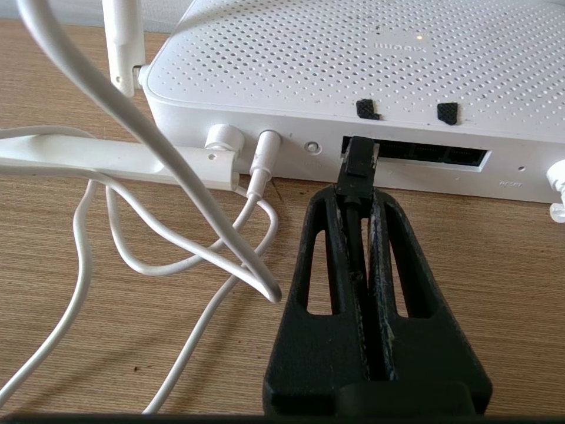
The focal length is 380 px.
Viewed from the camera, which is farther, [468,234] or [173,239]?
[468,234]

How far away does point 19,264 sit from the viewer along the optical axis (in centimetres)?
13.9

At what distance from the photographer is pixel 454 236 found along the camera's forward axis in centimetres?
13.8

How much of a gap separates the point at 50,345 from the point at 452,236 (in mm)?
135

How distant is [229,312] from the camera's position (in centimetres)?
12.6

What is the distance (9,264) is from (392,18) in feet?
0.580

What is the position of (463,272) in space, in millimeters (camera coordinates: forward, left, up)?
(129, -63, -21)

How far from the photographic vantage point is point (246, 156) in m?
0.150

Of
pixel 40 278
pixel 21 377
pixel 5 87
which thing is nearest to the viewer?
pixel 21 377

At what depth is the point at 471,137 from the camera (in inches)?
5.02

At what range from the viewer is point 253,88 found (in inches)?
5.52

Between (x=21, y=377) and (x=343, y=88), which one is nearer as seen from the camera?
(x=21, y=377)

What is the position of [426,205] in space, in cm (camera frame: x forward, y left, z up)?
(14.8, -5.7, 0.3)

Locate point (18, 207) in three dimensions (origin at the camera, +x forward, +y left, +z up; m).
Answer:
(0.152, 0.097, 0.002)

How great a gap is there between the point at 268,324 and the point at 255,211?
0.046 meters

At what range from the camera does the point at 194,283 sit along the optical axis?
0.132 metres

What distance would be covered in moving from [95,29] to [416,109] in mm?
191

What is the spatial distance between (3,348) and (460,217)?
0.157 meters

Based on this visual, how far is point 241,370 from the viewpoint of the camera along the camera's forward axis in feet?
0.380

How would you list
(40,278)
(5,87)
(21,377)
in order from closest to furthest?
(21,377) < (40,278) < (5,87)

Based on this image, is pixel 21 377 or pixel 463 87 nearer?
pixel 21 377

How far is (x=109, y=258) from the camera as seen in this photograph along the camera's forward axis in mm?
139

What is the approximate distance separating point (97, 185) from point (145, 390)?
0.268 ft
